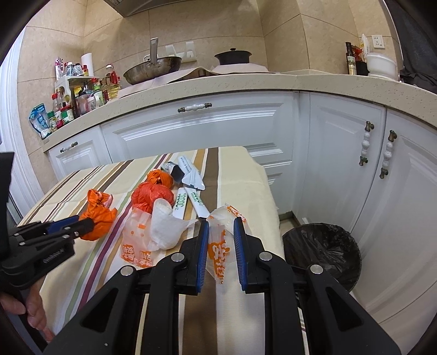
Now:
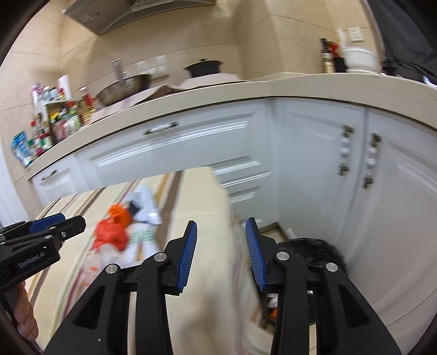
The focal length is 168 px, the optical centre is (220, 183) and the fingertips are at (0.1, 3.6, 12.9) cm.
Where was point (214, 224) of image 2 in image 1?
[260, 191]
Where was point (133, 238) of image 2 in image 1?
[179, 200]
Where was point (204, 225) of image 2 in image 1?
[251, 191]
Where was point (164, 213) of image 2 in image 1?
[205, 181]
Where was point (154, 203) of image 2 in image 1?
[197, 170]
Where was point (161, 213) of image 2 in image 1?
[203, 180]
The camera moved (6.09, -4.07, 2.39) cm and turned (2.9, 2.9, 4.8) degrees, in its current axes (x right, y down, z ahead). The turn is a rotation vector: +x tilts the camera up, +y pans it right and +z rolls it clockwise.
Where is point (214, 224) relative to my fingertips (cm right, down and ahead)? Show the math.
Same point in image 1: (260, 191)
Lens distortion: small
With the camera's turn undone = (260, 191) rotated by (-2.9, -2.9, -4.8) degrees = (252, 196)
Parallax in x = 252 - 214 = 38 px
Pixels from centre = 252 - 220 = 32 px
Depth = (focal length × move right - pixels from centre × move ahead) / parallax = (168 × 6.09 - 32 × 2.39) / 38 = (1023.12 - 76.48) / 38 = 946.64 / 38 = 24.9 cm
Right of the camera ≈ -1.0 cm
Down from the camera ≈ 6.2 cm
Offset = (right, down, depth) - fingertips = (-1.0, 6.2, 24.9) - (0.1, 3.6, 12.9) = (-1.1, 2.6, 12.0) cm
Is that point where the fingertips would close? no
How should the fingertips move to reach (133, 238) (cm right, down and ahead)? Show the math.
Same point in image 1: (179, 200)
Lens distortion: too large to triangulate
Depth ≈ 22.9 cm
Right of the camera ≈ -13.8 cm
Down from the camera ≈ 8.6 cm
Offset = (right, down, depth) - fingertips = (-13.8, 8.6, 22.9) - (0.1, 3.6, 12.9) = (-13.9, 5.0, 10.0) cm
Is that point where the fingertips would close? no
